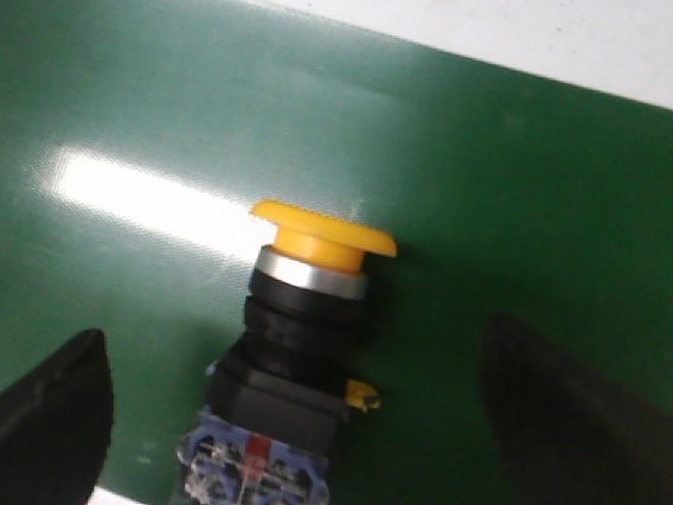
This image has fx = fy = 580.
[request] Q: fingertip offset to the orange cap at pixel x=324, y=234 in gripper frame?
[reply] 5 mm to the right / 15 mm up / 33 mm forward.
